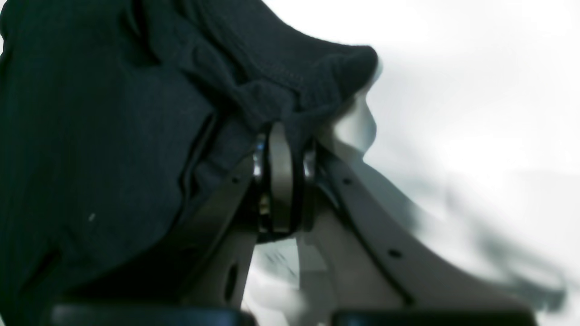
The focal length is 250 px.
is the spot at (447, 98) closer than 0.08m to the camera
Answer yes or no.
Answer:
No.
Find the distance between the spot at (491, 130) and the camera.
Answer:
About 0.120m.
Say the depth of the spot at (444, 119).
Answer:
About 0.127m.
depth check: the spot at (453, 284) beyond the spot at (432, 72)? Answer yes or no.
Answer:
No.
